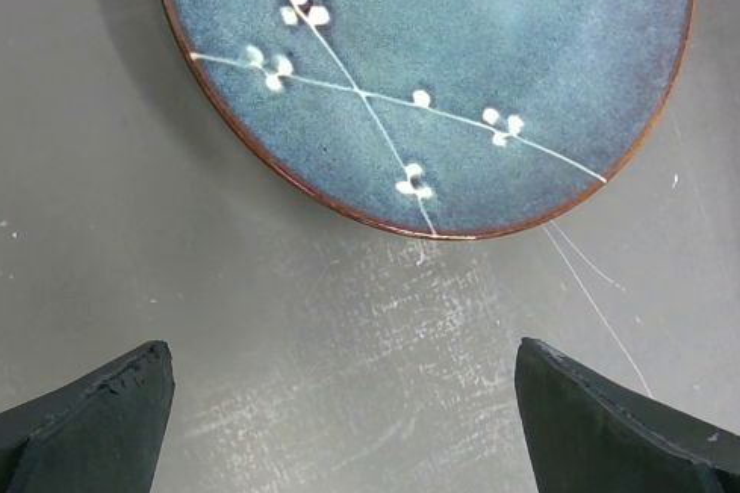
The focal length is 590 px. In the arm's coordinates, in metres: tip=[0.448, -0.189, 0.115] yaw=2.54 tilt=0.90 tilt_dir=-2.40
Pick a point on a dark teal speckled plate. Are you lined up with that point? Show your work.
Dark teal speckled plate: at (448, 77)
Where the gripper would land if lowered vertically: (279, 327)
Offset right in the image ≈ 0.061 m
Offset up in the image ≈ 0.097 m
Image right, in the arm's axes = (cos(yaw), sin(yaw)) = (cos(2.54), sin(2.54)) = (-0.824, 0.566)
Image up, in the arm's axes = (-sin(yaw), cos(yaw)) = (-0.566, -0.824)
Move = offset right × image right + offset up × image up = 0.061 × (-0.824, 0.566) + 0.097 × (-0.566, -0.824) = (-0.105, -0.045) m
New position = tip + move = (0.448, -0.189) + (-0.105, -0.045) = (0.343, -0.234) m
Length of the move = √((-0.105)² + (-0.045)²) = 0.114 m
Lined up (within 0.02 m)? 0.114 ≥ 0.02, so no
